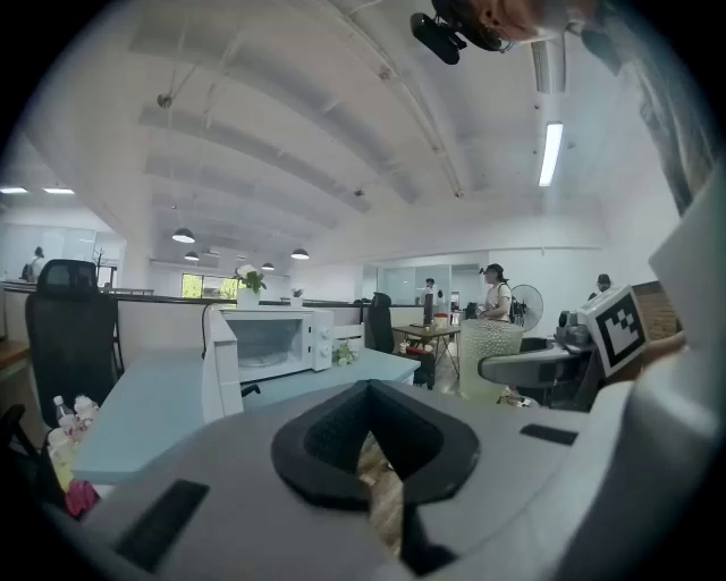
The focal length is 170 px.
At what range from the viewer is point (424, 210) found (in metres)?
3.589

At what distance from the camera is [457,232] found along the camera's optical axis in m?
3.166

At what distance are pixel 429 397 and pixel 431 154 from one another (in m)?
3.486

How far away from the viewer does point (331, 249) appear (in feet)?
16.517

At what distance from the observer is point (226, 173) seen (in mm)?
2582

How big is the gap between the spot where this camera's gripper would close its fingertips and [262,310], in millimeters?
547

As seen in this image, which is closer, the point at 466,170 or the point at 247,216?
the point at 466,170

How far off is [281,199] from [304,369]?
14.455 feet

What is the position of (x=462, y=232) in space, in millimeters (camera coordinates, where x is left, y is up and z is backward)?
(-1957, 1230, -3114)

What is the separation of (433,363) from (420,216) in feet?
10.849

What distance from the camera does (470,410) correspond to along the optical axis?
62 mm

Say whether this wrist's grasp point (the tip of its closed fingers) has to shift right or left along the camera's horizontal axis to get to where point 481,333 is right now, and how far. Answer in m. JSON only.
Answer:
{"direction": "right", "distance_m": 0.117}

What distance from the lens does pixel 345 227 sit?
190.46 inches

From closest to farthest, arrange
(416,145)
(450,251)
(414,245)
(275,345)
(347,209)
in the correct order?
(275,345) < (416,145) < (450,251) < (414,245) < (347,209)

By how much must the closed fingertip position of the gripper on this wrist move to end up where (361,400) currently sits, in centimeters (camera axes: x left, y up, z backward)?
(1.1, -1.1, 1.7)

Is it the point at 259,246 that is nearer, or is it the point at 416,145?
the point at 416,145

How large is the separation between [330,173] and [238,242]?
388.0cm

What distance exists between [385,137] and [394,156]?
417mm

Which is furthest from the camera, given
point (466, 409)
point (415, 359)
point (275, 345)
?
point (415, 359)

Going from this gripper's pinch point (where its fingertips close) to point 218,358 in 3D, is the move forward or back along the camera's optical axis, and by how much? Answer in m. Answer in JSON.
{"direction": "forward", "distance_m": 0.050}

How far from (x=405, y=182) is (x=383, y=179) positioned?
19.79 inches

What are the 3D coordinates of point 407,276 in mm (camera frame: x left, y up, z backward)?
(-1320, 511, -5282)

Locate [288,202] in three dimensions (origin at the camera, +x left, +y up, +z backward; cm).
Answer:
(193.9, 227.2, -382.6)

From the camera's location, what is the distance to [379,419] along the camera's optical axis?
8.7 cm

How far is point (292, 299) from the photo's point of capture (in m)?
0.713

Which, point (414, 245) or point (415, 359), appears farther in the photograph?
point (414, 245)

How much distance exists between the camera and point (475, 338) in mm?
166
